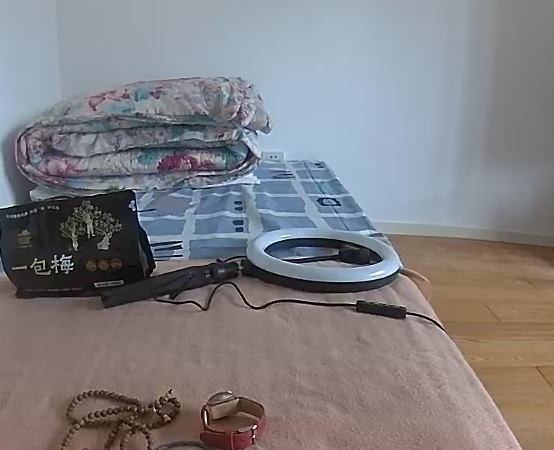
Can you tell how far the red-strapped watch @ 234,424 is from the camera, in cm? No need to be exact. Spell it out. forty centimetres
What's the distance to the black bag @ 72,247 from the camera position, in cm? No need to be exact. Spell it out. sixty-five centimetres
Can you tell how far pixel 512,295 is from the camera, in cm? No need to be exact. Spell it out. one hundred forty-five centimetres
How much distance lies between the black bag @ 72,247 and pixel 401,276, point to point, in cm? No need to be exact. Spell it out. fifty-three centimetres
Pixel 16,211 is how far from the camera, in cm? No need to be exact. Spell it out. sixty-four centimetres
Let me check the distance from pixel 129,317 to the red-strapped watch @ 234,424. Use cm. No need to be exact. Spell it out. twenty-seven centimetres
